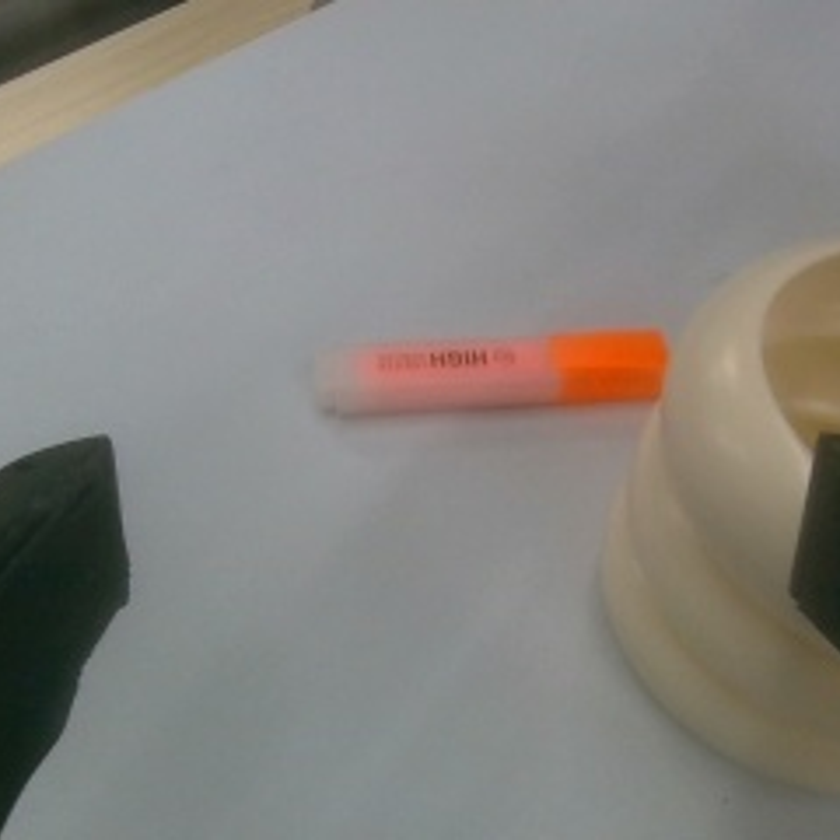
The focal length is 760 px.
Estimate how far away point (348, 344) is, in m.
0.277
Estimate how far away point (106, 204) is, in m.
0.327
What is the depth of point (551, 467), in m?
0.245
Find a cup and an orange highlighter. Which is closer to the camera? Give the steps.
Cup: pixel (722, 488), depth ≈ 13.9 cm
Orange highlighter: pixel (491, 369), depth ≈ 25.3 cm
Compare the depths: 13.9 < 25.3
Closer: cup
